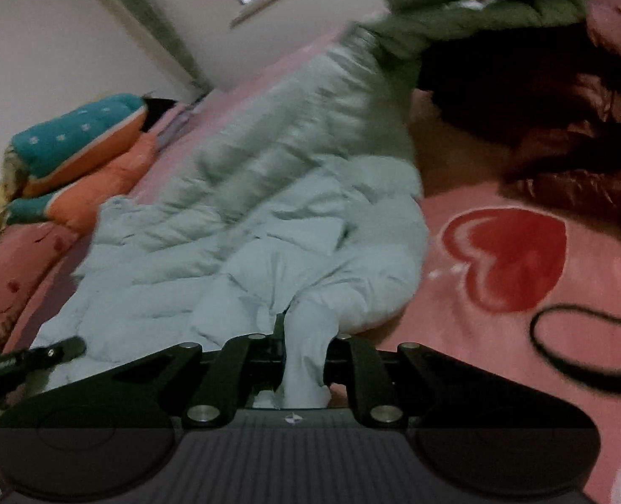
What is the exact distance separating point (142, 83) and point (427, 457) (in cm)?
259.8

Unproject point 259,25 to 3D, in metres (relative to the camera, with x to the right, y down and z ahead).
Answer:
(-0.400, -1.767, 1.975)

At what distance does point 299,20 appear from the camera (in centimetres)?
193.3

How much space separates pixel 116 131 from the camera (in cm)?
99.9

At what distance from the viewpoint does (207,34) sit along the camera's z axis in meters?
2.022

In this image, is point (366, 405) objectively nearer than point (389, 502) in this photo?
No

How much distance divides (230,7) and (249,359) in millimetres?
2700

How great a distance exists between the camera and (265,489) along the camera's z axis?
1.49 inches

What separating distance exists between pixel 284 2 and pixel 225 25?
0.504 metres

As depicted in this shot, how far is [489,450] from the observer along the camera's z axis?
0.041 meters

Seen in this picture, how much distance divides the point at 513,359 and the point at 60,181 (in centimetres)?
124.3

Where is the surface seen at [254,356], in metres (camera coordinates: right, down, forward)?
(-0.017, 0.032, 0.094)

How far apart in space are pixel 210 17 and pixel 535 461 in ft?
9.232

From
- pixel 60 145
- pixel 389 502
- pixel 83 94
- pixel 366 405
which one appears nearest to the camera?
pixel 389 502

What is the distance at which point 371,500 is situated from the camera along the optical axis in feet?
0.116

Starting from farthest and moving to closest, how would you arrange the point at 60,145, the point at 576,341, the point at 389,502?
the point at 60,145, the point at 576,341, the point at 389,502

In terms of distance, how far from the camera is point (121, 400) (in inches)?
2.16

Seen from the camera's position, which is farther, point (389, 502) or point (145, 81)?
point (145, 81)

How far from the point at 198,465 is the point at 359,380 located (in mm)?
43

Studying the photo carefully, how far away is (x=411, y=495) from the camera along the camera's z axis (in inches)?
1.39

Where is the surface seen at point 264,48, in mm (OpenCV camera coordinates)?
(-366, -1618, 2112)

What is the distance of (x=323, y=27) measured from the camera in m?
1.957
